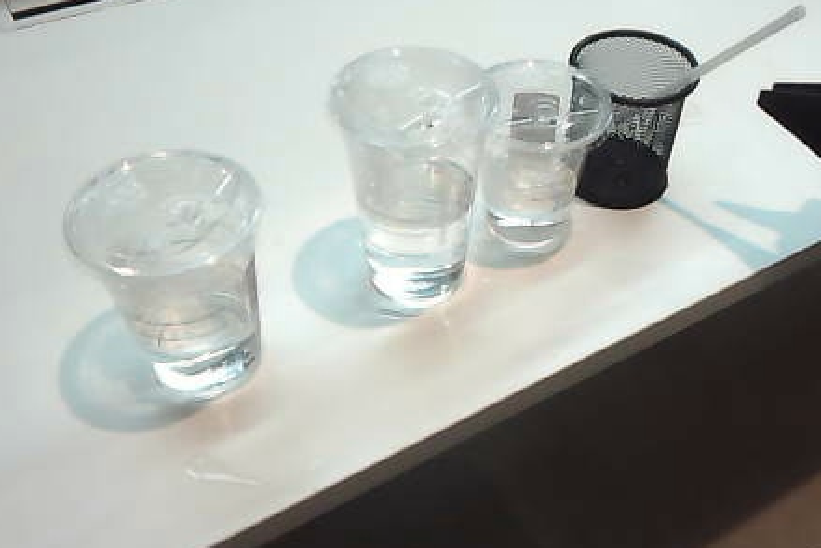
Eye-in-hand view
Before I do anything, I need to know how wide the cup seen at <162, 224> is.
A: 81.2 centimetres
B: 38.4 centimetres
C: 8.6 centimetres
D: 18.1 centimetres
C
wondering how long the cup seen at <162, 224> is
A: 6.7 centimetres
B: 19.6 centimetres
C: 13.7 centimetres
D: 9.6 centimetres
C
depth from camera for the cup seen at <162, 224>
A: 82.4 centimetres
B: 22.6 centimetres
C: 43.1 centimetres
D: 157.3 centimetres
C
